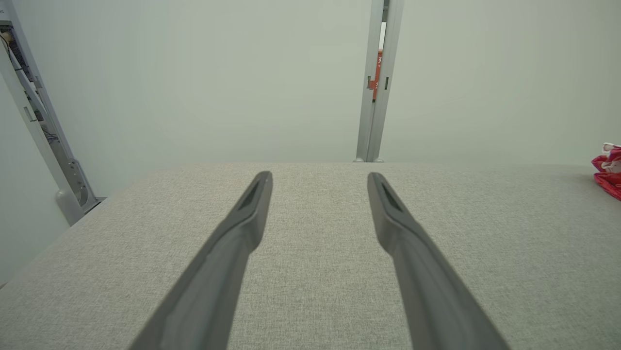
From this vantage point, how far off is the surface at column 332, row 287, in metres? Close to 0.230m.
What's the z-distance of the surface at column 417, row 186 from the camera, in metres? I'd estimate 0.391m.
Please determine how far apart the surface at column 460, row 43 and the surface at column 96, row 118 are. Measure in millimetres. The distance is about 1120mm.
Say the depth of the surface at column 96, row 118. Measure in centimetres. 73.3cm from the camera.
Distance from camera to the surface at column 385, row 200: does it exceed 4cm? yes
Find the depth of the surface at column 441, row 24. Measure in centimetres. I'd estimate 62.4cm.
